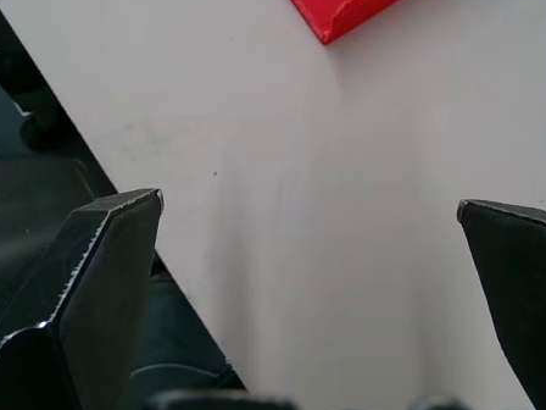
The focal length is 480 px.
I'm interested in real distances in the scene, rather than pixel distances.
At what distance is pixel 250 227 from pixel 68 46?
109 millimetres

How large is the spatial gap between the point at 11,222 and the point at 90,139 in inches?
7.25

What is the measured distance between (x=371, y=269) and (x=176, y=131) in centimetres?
9.8

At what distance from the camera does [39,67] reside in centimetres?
20.0

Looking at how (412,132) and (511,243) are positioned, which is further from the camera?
(412,132)

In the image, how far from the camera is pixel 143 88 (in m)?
0.200

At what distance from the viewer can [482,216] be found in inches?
3.69

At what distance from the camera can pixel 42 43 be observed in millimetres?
201

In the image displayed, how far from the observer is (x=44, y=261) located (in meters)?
0.065

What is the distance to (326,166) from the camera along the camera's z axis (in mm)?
200

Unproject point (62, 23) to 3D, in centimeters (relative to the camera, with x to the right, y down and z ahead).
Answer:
(-9.0, -7.7, 20.2)

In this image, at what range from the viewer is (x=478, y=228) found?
95 mm

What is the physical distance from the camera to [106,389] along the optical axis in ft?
0.232

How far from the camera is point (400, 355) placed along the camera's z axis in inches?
7.56

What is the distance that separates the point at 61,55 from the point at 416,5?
0.156 metres

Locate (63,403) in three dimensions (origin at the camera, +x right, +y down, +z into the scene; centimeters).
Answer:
(-2.6, 2.5, 6.2)

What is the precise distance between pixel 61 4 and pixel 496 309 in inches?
8.04

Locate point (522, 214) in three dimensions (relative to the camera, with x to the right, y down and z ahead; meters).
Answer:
(0.042, 0.002, 0.081)

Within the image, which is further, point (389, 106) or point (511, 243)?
point (389, 106)

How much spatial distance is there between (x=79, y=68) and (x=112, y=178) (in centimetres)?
4.9
